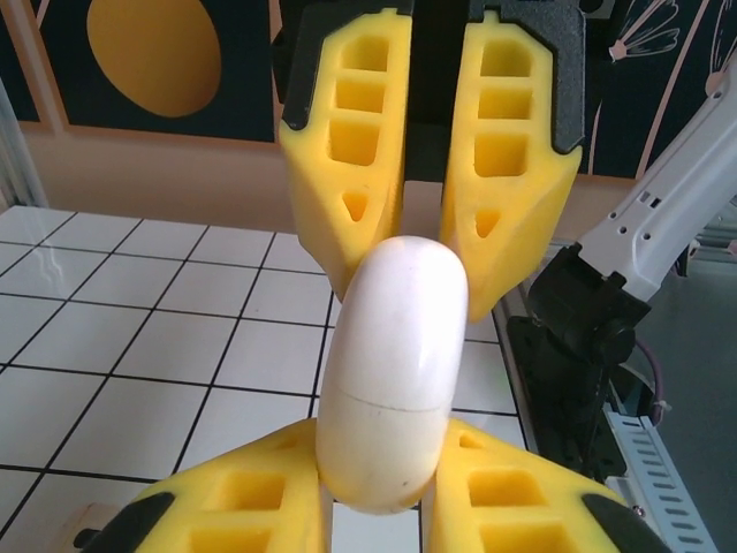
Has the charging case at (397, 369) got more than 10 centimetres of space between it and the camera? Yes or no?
No.

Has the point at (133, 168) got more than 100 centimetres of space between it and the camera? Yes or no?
No.

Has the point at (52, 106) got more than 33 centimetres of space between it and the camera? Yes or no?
Yes.

